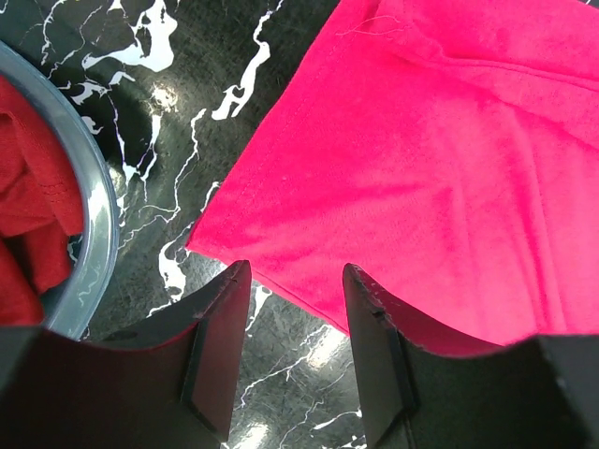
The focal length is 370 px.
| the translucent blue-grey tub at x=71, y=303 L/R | left |
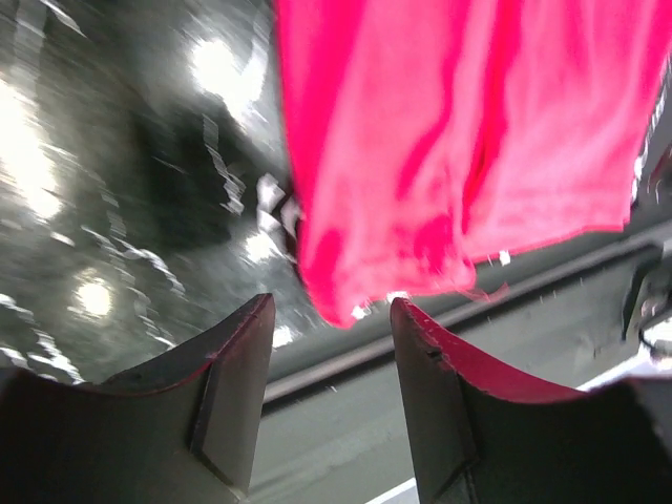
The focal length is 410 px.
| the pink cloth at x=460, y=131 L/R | right |
